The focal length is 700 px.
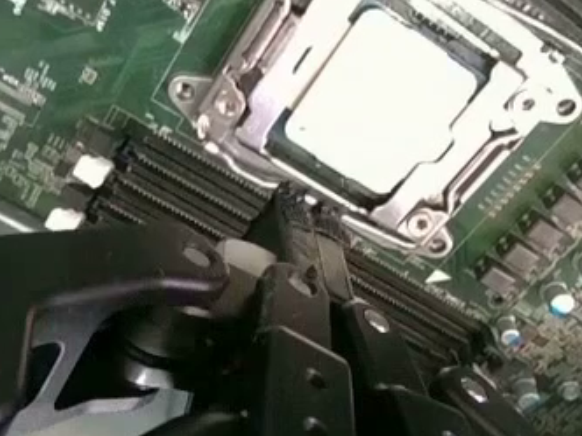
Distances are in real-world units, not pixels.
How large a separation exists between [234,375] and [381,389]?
22 millimetres

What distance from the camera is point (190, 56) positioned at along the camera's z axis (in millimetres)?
198

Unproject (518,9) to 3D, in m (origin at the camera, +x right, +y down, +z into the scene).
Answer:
(0.060, -0.055, 0.192)

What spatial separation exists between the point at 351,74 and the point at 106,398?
12.1cm

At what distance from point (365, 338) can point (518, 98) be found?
0.361 feet

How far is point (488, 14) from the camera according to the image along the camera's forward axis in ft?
0.630

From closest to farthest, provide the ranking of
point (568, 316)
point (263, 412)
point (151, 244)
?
point (263, 412)
point (151, 244)
point (568, 316)

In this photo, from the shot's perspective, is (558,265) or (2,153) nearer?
(2,153)

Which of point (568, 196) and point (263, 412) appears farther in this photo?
point (568, 196)

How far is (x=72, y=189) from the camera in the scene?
7.80 inches

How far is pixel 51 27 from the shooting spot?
194 mm

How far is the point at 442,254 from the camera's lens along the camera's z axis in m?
0.229

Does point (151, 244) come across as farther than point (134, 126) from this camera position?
No

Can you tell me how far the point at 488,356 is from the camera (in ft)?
0.777

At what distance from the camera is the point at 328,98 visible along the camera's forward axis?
196 millimetres

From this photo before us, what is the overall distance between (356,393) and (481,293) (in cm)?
14.2

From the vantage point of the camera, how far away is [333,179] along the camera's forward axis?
21.4cm

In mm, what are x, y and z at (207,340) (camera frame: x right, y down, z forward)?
(-13, 20, 109)

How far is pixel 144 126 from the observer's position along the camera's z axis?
20.7 cm

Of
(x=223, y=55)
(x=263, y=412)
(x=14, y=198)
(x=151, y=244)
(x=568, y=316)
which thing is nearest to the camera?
(x=263, y=412)

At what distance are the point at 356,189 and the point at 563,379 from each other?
0.113m

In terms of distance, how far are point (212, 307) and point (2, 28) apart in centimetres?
12.7

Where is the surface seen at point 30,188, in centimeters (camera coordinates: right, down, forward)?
(-8.3, -0.9, 21.8)
